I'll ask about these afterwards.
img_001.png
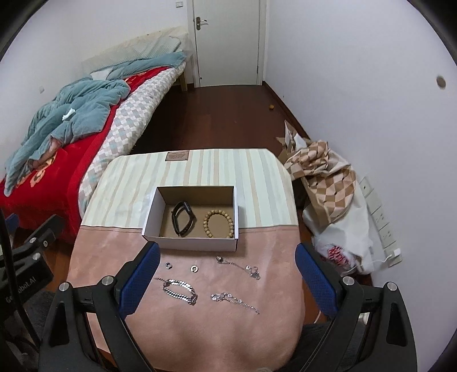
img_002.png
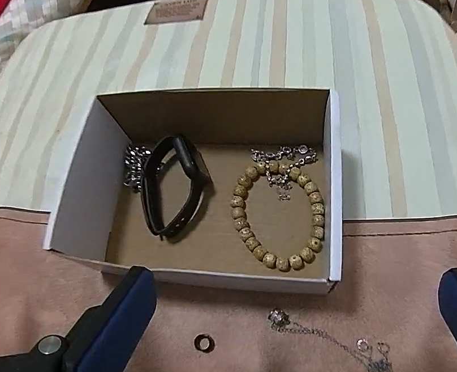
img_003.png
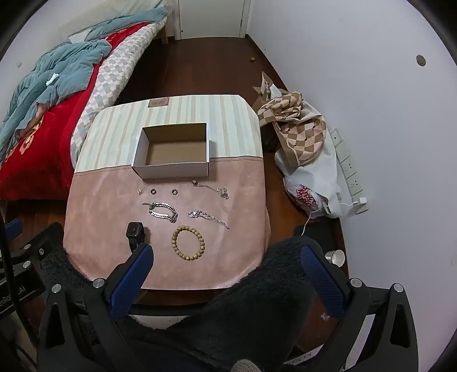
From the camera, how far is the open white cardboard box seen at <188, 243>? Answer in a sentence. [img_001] I'd say 32.5 cm.
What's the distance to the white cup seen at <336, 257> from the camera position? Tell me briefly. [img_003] 71.7 cm from the camera.
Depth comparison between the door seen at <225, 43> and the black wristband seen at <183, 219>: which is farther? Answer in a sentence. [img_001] The door is further away.
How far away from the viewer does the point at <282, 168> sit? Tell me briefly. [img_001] Somewhere near 48.8 cm.
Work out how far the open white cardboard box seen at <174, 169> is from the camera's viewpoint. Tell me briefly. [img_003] 39.5 cm, roughly.
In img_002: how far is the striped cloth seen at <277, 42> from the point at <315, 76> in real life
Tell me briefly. Best guess: 6.0 cm.
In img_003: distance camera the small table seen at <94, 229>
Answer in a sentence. It's 36.8 cm away.
